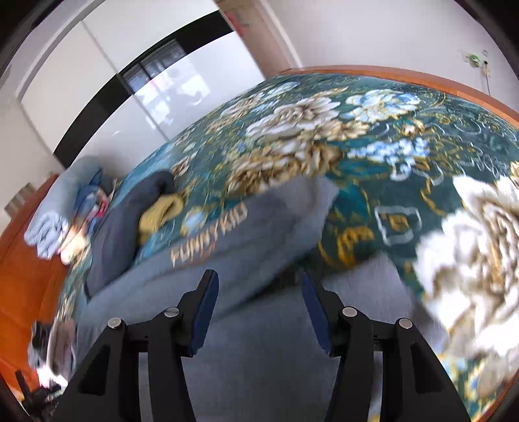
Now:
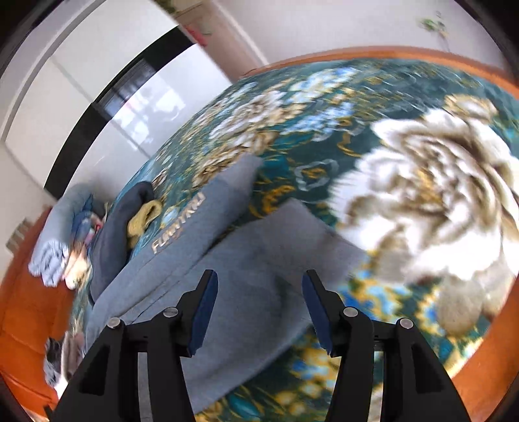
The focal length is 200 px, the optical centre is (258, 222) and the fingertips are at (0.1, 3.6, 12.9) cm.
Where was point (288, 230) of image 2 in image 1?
[376, 294]
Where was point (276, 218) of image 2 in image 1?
[363, 276]
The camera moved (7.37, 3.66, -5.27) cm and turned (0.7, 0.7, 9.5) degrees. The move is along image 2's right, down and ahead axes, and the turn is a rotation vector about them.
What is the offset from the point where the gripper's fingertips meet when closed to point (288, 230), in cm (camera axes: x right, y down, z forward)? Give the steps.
Same point in image 1: (376, 294)
Lens distortion: too large to triangulate
Depth by eye ≈ 18.8 cm
Right of the camera = (x - centre x) × depth / focal length = (288 - 258) × 18.8 / 200 = 2.8 cm
Down from the camera = (y - centre y) × depth / focal length = (230 - 222) × 18.8 / 200 = 0.8 cm
Offset = (right, down, depth) - fingertips = (2.8, 0.8, 18.8) - (0.1, 3.6, 12.9) = (2.7, -2.8, 5.9) cm
Between the fingers? no
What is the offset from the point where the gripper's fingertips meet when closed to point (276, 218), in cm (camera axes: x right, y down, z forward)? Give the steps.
Same point in image 1: (363, 276)
Lens distortion: too large to triangulate
Depth by eye ≈ 20.2 cm
Right of the camera = (x - centre x) × depth / focal length = (276 - 258) × 20.2 / 200 = 1.8 cm
Down from the camera = (y - centre y) × depth / focal length = (218 - 222) × 20.2 / 200 = -0.4 cm
Offset = (right, down, depth) - fingertips = (1.8, -0.4, 20.2) - (0.1, 3.6, 12.9) = (1.7, -4.0, 7.3) cm
Between the fingers? no
